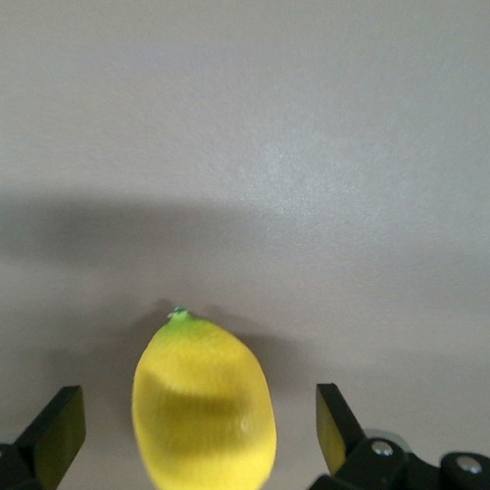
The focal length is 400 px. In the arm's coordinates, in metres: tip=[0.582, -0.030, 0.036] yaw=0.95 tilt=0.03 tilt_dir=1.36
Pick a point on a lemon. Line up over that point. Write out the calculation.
Lemon: pixel (202, 408)
Going straight down, the gripper lands at: (201, 390)
Error right in the picture ≈ 0.001 m
Error up in the picture ≈ 0.001 m
Picture right, in the arm's axes = (cos(yaw), sin(yaw)) = (cos(0.95), sin(0.95)) = (0.582, 0.813)
Picture up, in the arm's axes = (-sin(yaw), cos(yaw)) = (-0.813, 0.582)
Move = error right · picture right + error up · picture up = 0.001 · (0.582, 0.813) + 0.001 · (-0.813, 0.582) = (0.000, 0.001) m
Goal = tip + move = (0.582, -0.030) + (0.000, 0.001) = (0.582, -0.029) m
Distance to move = √(0.000² + 0.001²) = 0.001 m
Lined up before moving (within 0.02 m)? 0.001 < 0.02, so yes
